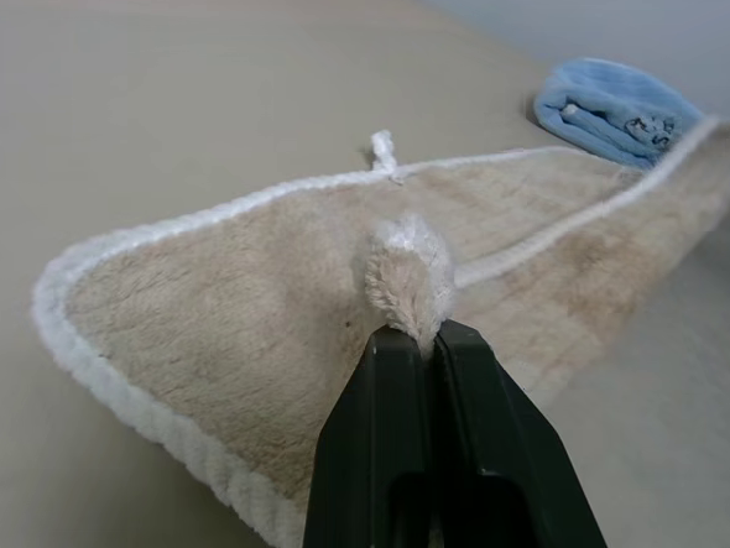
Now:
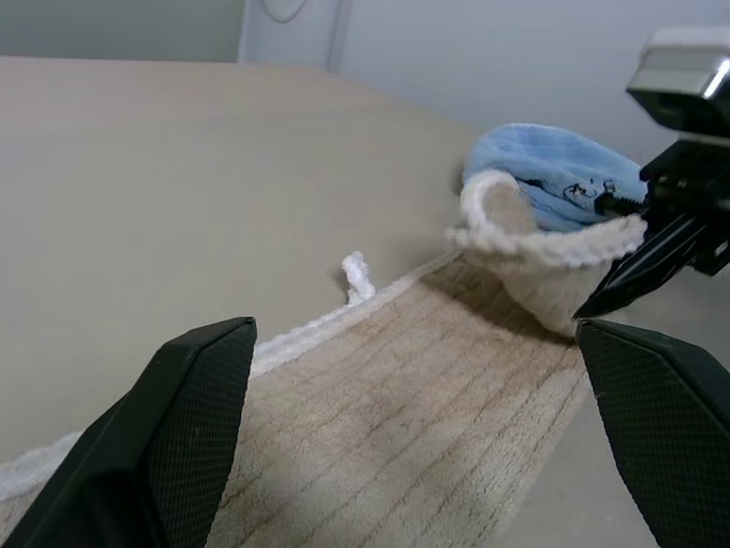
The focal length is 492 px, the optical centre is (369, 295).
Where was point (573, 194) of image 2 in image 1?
[633, 128]
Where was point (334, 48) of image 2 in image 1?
out of view
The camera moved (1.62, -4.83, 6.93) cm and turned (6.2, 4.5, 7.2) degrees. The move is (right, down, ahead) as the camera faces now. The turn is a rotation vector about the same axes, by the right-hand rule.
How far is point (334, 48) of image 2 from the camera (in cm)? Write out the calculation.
Match in image 1: out of view, so can't triangulate
Depth ≈ 94.4 cm
